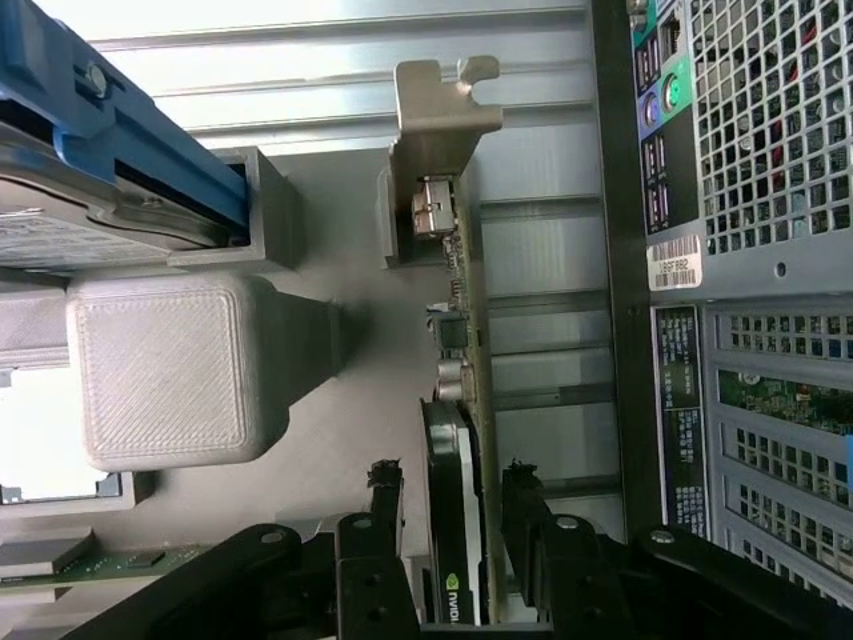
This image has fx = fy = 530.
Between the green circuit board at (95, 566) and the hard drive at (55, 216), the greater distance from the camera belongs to the green circuit board.
